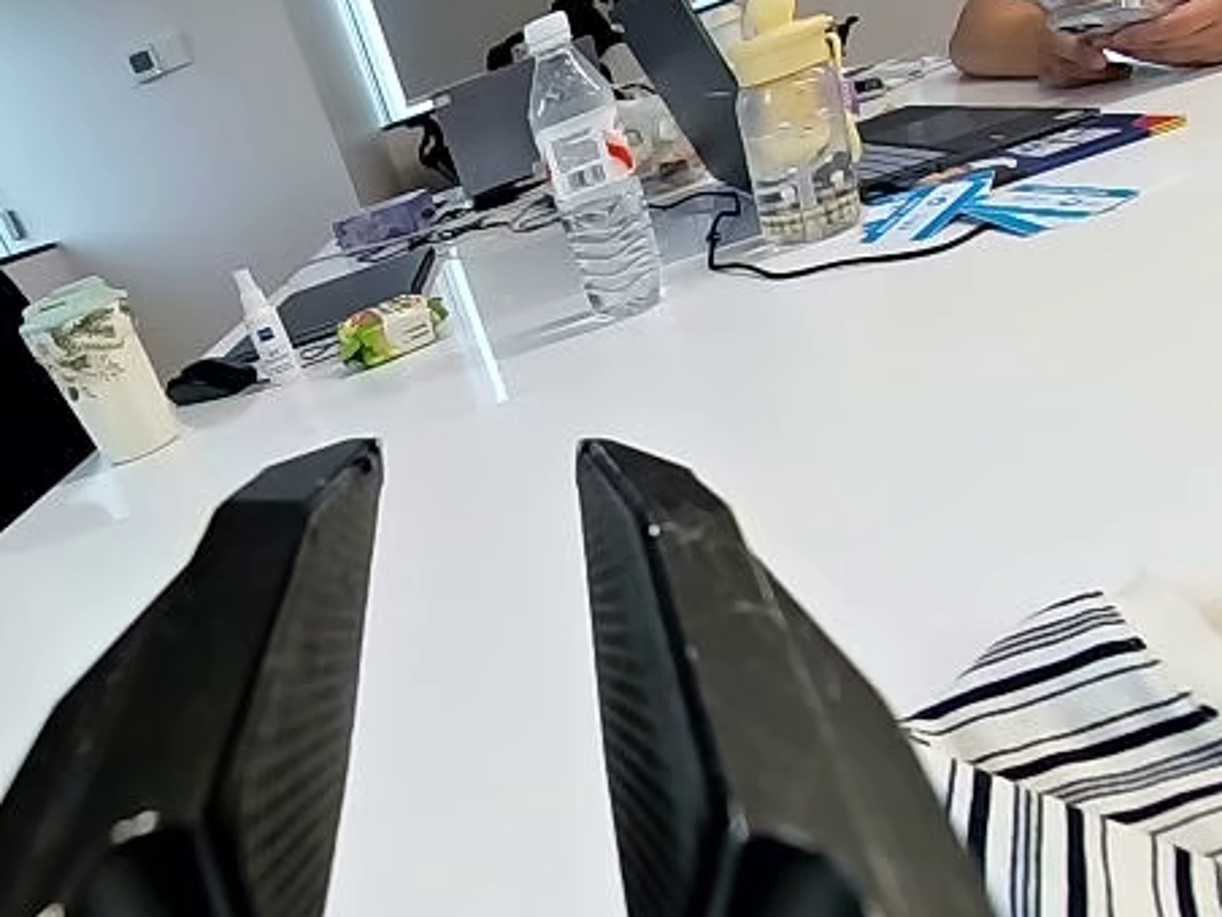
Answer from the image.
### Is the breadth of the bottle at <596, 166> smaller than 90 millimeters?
Yep.

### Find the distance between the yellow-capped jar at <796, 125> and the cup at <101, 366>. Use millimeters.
579 millimeters.

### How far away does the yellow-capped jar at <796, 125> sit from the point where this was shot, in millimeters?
611 millimeters.

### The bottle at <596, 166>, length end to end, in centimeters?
21.8 centimeters.

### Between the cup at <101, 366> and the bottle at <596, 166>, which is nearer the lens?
The bottle.

